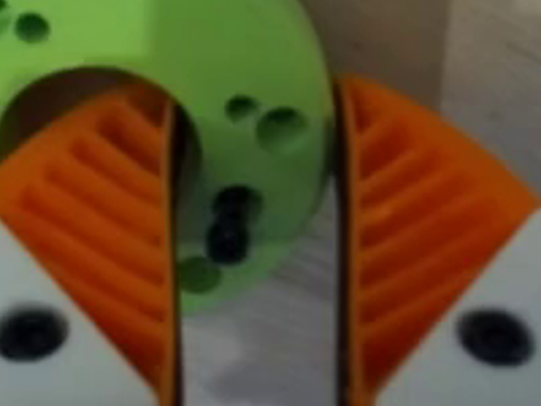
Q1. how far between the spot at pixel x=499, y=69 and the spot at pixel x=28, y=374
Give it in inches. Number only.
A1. 4.4

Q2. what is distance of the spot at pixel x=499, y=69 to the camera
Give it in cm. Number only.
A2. 19.8

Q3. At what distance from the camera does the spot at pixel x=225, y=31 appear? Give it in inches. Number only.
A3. 7.0

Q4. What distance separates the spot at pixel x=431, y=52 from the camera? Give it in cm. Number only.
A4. 19.5

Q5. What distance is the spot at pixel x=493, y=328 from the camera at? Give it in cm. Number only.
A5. 13.9

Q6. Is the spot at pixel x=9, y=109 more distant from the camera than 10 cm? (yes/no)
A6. yes

